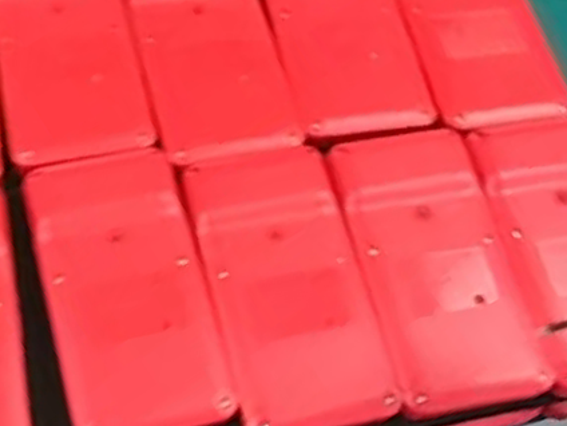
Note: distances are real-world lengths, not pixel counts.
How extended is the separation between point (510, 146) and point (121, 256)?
0.178m

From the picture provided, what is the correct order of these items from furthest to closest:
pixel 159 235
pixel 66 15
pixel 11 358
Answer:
1. pixel 66 15
2. pixel 159 235
3. pixel 11 358

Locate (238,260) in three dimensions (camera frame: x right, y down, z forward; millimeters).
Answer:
(-18, 19, 353)

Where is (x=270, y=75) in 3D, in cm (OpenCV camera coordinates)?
(-0.6, -6.2, 40.0)

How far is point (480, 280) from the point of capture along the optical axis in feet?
1.204

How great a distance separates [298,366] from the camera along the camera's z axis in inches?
13.28

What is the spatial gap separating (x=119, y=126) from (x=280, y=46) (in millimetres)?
87

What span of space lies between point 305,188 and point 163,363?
98 millimetres

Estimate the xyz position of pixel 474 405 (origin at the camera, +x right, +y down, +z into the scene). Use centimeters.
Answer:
(7.3, 7.4, 34.6)

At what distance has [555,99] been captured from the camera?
423 millimetres

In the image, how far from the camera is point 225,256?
35.3 centimetres

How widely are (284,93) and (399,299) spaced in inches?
4.21

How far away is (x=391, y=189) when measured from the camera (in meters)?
0.381

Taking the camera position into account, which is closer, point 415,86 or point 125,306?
point 125,306

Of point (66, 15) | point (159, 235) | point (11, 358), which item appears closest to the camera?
point (11, 358)

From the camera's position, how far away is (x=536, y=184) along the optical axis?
39.3 centimetres

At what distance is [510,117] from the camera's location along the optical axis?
40.7 centimetres

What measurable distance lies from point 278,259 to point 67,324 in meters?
0.089

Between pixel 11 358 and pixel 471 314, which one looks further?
pixel 471 314

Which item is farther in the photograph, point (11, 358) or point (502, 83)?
point (502, 83)

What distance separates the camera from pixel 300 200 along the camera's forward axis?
0.369 m

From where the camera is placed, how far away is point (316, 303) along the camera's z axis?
1.142 feet

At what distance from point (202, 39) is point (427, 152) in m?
0.113
